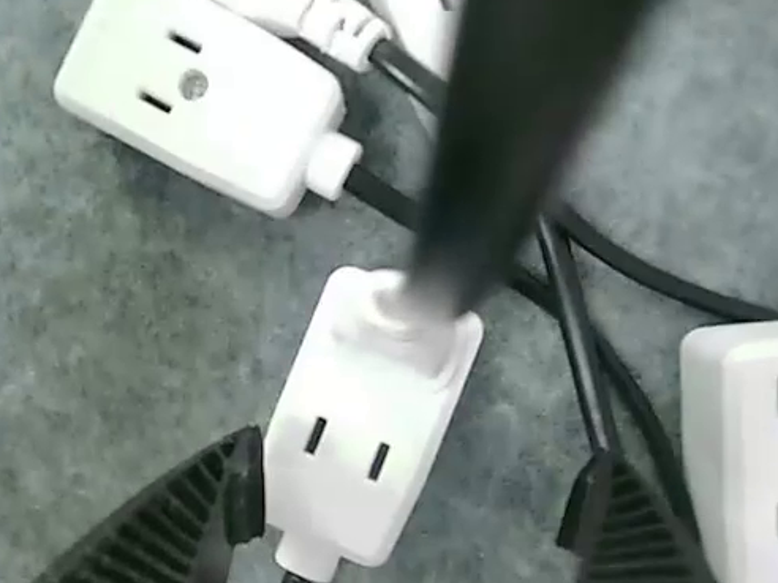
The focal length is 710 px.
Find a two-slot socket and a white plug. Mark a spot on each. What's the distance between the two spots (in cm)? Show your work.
Two-slot socket: pixel (317, 435), depth ≈ 13.2 cm
White plug: pixel (169, 71), depth ≈ 13.1 cm
Gap across the image ≈ 7.2 cm
Depth gap = 13.2 - 13.1 = 0.1 cm
Straight-line distance = √(gap across the image² + depth gap²) = √(7.2² + 0.1²) = 7.2 cm
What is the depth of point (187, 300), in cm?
15.0
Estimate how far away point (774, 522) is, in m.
0.121
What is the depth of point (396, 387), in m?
0.128
